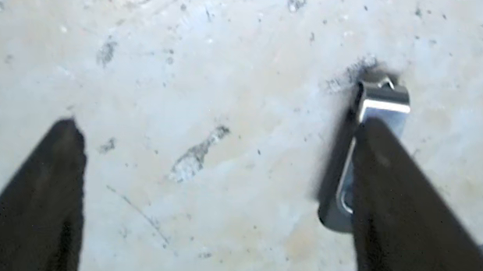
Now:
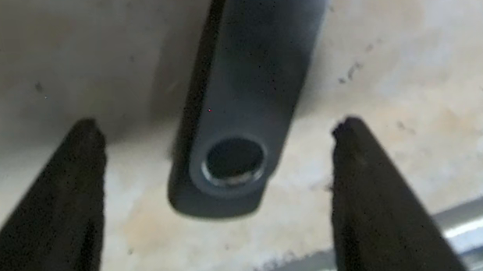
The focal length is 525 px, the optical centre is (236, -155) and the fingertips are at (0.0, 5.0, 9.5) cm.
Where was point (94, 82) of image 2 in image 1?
[286, 151]
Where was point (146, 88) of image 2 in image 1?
[311, 156]
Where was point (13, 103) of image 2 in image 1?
[245, 160]
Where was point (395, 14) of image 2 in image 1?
[437, 123]
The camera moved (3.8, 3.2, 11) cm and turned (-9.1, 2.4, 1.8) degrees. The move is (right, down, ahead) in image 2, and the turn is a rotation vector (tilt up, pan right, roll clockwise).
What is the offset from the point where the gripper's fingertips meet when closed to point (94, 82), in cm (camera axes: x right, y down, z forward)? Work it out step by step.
Match in image 1: (286, 151)
Lens distortion: small
Corrected for the turn = (286, 151) rotated by (9.1, -2.4, -1.8) degrees = (269, 46)
Shift in x = 269 - 94 = 175 px
Pixels from centre = 269 - 236 = 33 px
Depth = (focal length · move right - pixels from centre · move ahead) / shift = (525 · 3.8 - 33 · 11) / 175 = (1995 - 363) / 175 = 1632 / 175 = 9.3 cm
Right of the camera ≈ -2.5 cm
Down from the camera ≈ 4.0 cm
Offset = (right, down, depth) - fingertips = (-2.5, 4.0, 9.3) - (0.0, 5.0, 9.5) = (-2.5, -1.0, -0.2) cm
Would closing now pinch that exact spot? maybe
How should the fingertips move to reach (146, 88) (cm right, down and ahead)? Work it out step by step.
Match in image 1: (311, 156)
Lens distortion: small
Corrected for the turn = (311, 156) rotated by (9.1, -2.4, -1.8) degrees = (292, 49)
Shift in x = 292 - 146 = 146 px
Pixels from centre = 292 - 236 = 56 px
Depth = (focal length · move right - pixels from centre · move ahead) / shift = (525 · 3.8 - 56 · 11) / 146 = (1995 - 616) / 146 = 1379 / 146 = 9.4 cm
Right of the camera ≈ -1.6 cm
Down from the camera ≈ 4.1 cm
Offset = (right, down, depth) - fingertips = (-1.6, 4.1, 9.4) - (0.0, 5.0, 9.5) = (-1.6, -0.9, -0.1) cm
Would closing now pinch that exact spot? yes
